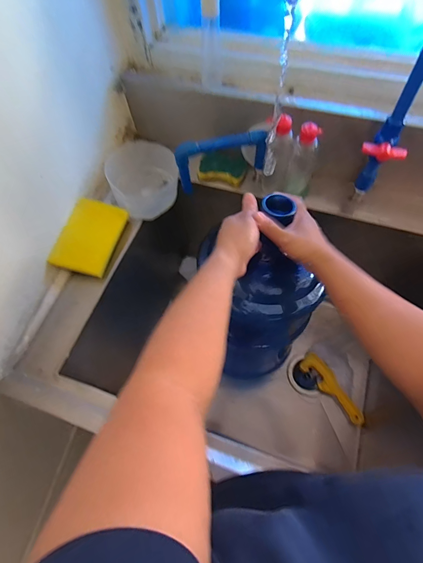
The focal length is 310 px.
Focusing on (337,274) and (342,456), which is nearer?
(337,274)

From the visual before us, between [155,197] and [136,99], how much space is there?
0.209 meters

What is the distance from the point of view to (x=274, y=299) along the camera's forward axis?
585 mm

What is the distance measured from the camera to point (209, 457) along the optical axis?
0.435 metres

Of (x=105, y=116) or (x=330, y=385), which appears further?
(x=330, y=385)

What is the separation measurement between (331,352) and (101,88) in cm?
83.7

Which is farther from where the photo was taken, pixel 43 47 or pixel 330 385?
pixel 330 385

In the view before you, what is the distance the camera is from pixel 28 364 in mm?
512

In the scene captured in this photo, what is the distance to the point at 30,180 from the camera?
1.612 ft

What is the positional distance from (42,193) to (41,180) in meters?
0.021

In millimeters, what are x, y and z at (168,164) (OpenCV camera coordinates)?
(-94, -258, 692)

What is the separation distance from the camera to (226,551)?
187mm

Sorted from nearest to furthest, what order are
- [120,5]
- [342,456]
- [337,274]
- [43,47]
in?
[337,274], [43,47], [120,5], [342,456]

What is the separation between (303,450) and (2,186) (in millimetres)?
969

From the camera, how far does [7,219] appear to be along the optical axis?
462mm

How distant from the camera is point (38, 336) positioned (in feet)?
1.748

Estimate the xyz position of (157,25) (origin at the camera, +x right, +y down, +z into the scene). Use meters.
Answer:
(-0.109, -0.514, 0.631)

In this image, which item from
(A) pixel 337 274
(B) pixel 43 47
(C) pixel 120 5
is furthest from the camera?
(C) pixel 120 5

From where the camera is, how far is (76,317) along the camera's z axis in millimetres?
565

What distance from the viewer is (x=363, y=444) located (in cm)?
77.7

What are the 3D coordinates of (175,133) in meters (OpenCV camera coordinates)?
(-0.081, -0.332, 0.706)

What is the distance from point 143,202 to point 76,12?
12.50 inches

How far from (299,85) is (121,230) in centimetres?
44.9
